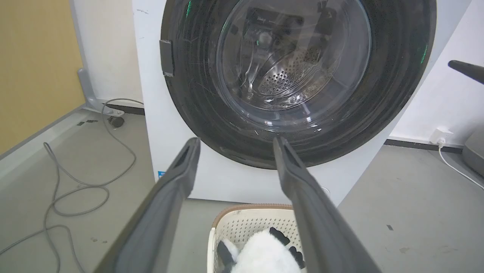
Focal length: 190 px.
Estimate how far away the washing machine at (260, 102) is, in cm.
40.2
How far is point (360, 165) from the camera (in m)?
0.528
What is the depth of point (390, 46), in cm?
32.4
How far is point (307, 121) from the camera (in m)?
0.464
